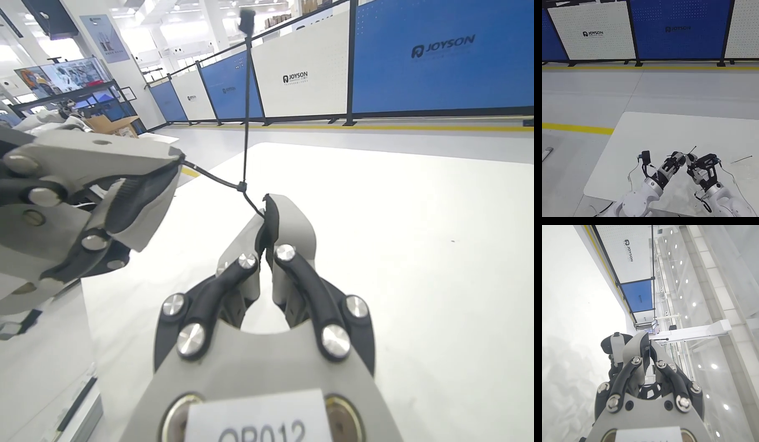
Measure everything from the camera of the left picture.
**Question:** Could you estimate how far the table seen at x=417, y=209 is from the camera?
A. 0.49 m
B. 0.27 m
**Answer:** B.

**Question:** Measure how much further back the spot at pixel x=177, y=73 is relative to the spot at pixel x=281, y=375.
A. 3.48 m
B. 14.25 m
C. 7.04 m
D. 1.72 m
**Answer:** A.

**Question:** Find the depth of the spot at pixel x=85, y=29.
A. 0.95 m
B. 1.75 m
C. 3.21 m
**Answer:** C.

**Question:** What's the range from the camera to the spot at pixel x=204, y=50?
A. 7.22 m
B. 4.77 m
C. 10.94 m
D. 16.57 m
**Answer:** B.

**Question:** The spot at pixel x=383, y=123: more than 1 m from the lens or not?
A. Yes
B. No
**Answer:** A.

